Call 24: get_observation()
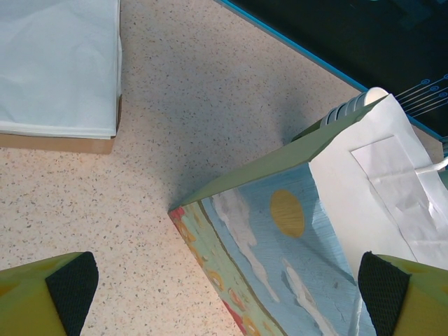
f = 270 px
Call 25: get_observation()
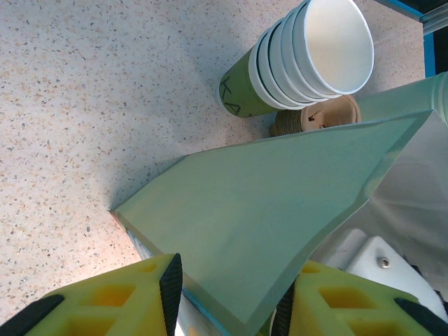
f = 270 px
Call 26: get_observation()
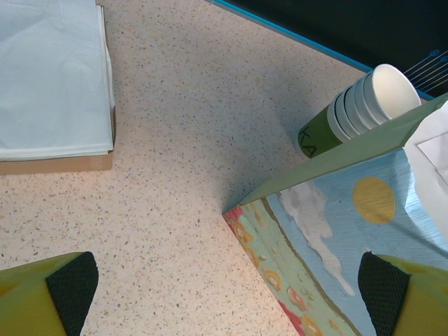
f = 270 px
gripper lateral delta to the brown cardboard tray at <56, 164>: left by 188 millimetres
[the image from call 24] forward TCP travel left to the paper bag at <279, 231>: 71 millimetres
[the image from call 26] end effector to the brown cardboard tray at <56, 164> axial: 193 millimetres
